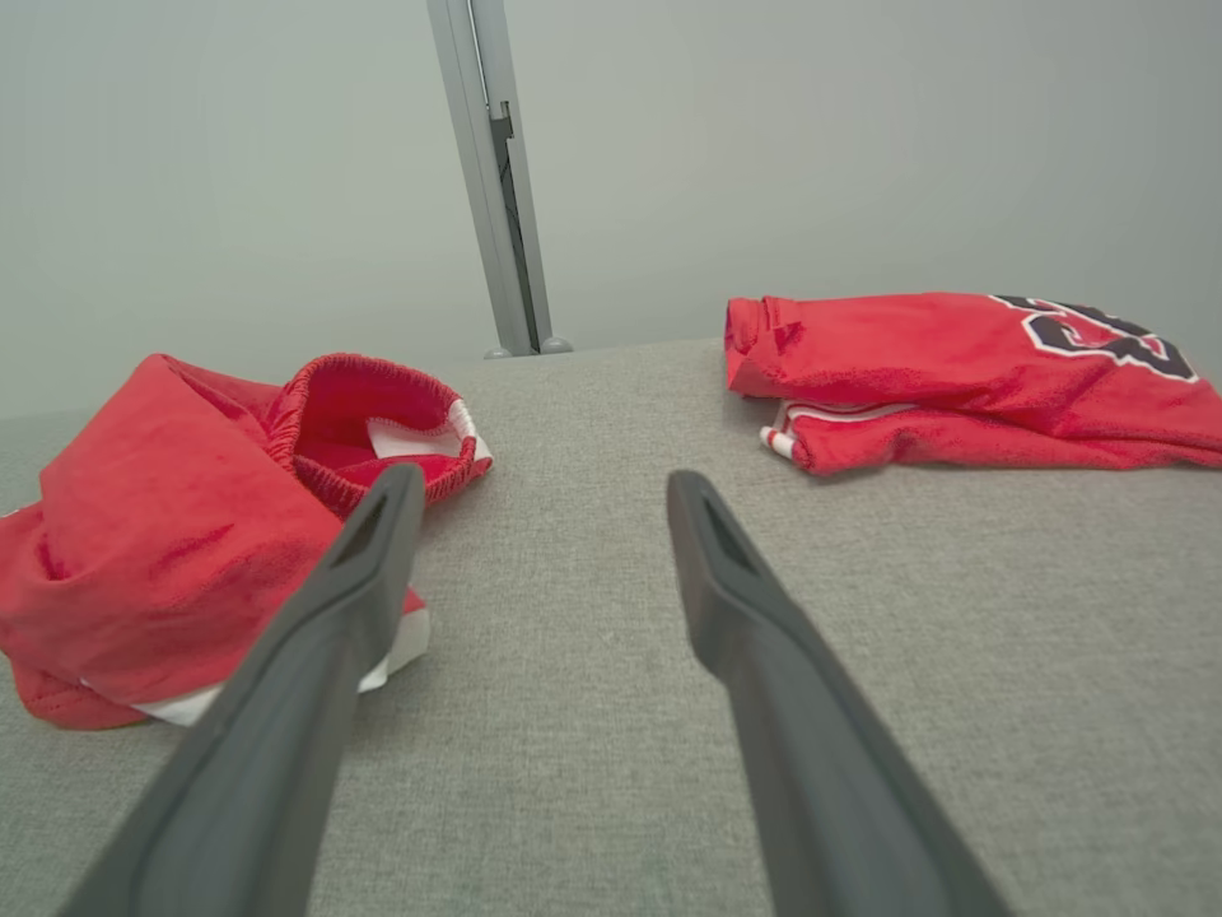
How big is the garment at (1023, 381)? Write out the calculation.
True span ≈ 21.3 cm
Endpoints: (729, 386), (1204, 379)
Span in pixels = √((1204 − 729)² + (386 − 379)²) = 475 px
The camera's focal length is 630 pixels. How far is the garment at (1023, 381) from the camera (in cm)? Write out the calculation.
Depth = focal length × true span / span in pixels = 630 × 21.3 / 475 = 28.3 cm
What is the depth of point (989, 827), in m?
0.155
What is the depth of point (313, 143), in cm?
64.3
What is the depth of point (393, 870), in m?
0.167
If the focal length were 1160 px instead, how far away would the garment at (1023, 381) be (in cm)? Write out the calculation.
Depth = focal length × true span / span in pixels = 1160 × 21.3 / 475 = 52.0 cm
